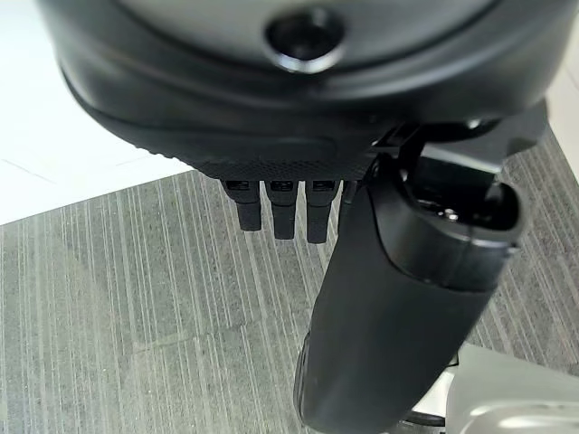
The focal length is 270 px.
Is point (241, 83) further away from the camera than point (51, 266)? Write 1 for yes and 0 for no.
0

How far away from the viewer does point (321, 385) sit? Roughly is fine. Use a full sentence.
From where the picture was taken, point (321, 385) is about 0.09 m away.

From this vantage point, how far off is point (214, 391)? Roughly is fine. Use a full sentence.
From where the picture was taken, point (214, 391) is about 0.53 m away.

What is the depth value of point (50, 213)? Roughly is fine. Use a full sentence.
The distance from the camera to point (50, 213) comes out to 0.61 m.

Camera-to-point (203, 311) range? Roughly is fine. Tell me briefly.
Point (203, 311) appears at a camera distance of 0.55 m.

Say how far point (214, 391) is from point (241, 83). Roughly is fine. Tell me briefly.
The straight-line distance between point (214, 391) and point (241, 83) is 0.61 m.

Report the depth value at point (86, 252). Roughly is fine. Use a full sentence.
From where the picture was taken, point (86, 252) is about 0.59 m away.

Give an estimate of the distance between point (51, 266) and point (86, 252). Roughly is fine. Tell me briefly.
The distance separating point (51, 266) and point (86, 252) is roughly 0.08 m.

